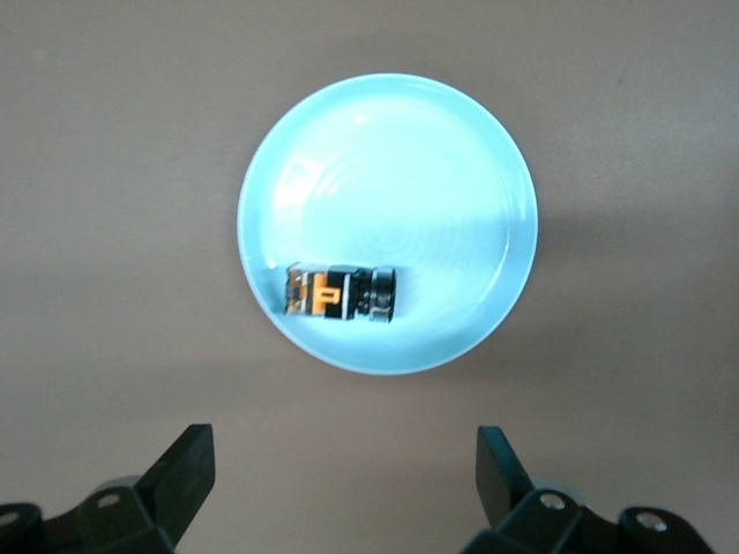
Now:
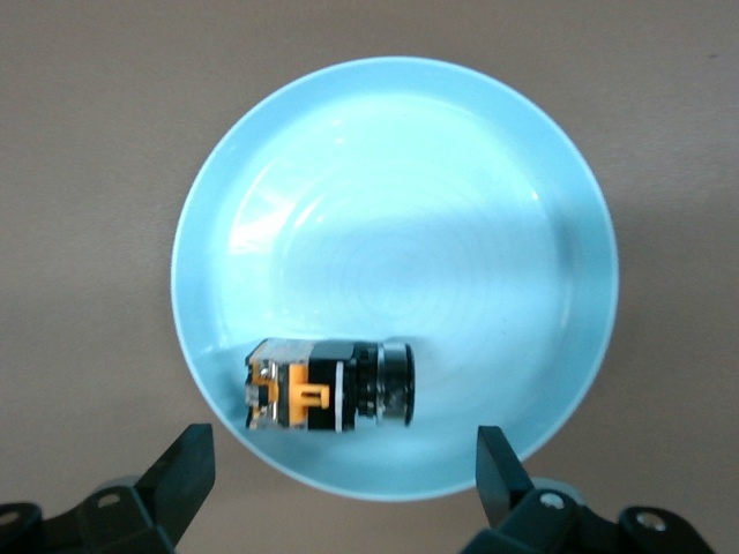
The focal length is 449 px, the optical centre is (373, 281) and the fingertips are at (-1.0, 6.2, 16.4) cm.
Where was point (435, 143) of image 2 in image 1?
[423, 134]
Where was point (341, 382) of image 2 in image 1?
[347, 287]
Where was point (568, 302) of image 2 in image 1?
[506, 249]
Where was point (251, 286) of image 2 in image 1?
[289, 225]
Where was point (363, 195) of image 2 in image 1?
[370, 167]
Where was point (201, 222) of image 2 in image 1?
[258, 178]
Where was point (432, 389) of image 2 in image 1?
[410, 303]
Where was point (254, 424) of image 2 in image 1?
[289, 313]
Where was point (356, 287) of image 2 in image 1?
[361, 231]
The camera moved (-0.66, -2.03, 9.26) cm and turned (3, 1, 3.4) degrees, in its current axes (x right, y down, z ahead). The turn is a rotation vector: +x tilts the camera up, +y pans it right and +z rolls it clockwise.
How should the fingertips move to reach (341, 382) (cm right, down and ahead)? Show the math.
In image 1: (347, 287)
Lens distortion: small
With the camera's turn undone = (347, 287) rotated by (-3, -1, -3.4) degrees = (340, 312)
Shift in y = 312 - 382 = -70 px
Pixels from centre = 312 - 281 = 31 px
Depth = (focal length · move down - pixels from centre · move ahead) / shift = (449 · (-2.03) - 31 · 9.26) / (-70) = (-911.47 - 287.06) / (-70) = -1198.53 / (-70) = 17.1 cm
Right of the camera = (x - centre x) · depth / focal length = (341 - 373) · 17.1 / 449 = -1.2 cm
Down from the camera = (y - centre y) · depth / focal length = (382 - 281) · 17.1 / 449 = 3.8 cm
Offset = (right, down, depth) - fingertips = (-1.2, 3.8, 17.1) - (-1.0, 6.2, 16.4) = (-0.2, -2.4, 0.7) cm
Between the fingers? no
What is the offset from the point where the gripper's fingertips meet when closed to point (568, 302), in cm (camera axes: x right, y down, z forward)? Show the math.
In image 1: (506, 249)
Lens distortion: small
With the camera's turn undone = (506, 249) rotated by (-3, -1, -3.4) degrees = (496, 265)
Shift in x = 496 - 568 = -72 px
Pixels from centre = 496 - 373 = 123 px
Depth = (focal length · move right - pixels from centre · move ahead) / shift = (449 · (-0.66) - 123 · 9.26) / (-72) = (-296.34 - 1138.98) / (-72) = -1435.32 / (-72) = 19.9 cm
Right of the camera = (x - centre x) · depth / focal length = (568 - 373) · 19.9 / 449 = 8.6 cm
Down from the camera = (y - centre y) · depth / focal length = (302 - 281) · 19.9 / 449 = 0.9 cm
Offset = (right, down, depth) - fingertips = (8.6, 0.9, 19.9) - (-1.0, 6.2, 16.4) = (9.6, -5.3, 3.5) cm
Between the fingers? no
